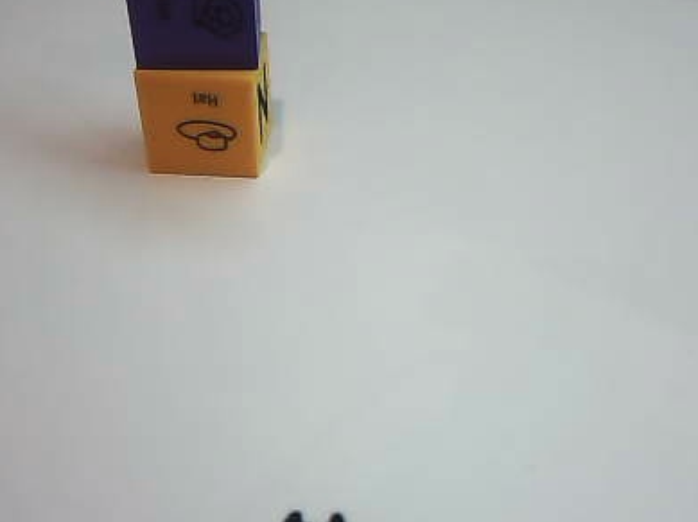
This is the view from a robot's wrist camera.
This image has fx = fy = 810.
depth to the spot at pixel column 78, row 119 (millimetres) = 414
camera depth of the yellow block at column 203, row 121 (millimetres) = 361
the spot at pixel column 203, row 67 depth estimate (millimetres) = 350
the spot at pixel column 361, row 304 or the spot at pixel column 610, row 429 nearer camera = spot at pixel column 610, row 429
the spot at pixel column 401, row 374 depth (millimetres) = 283
